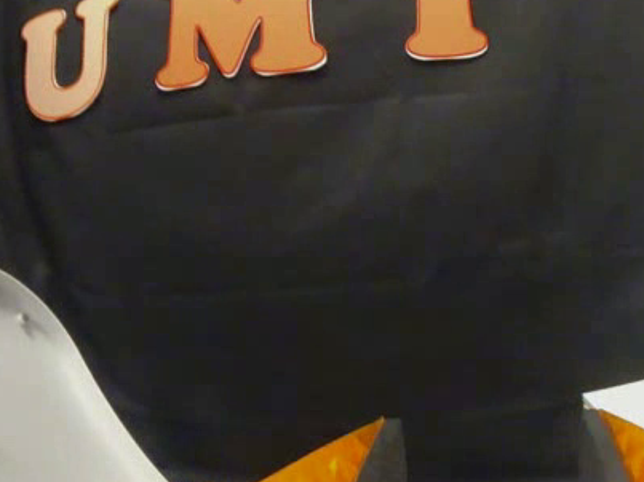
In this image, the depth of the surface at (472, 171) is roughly 104.0 cm.
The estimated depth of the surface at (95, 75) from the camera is 120.1 cm.
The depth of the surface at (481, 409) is 108.0 cm.
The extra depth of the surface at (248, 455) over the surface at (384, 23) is 19.3 cm.
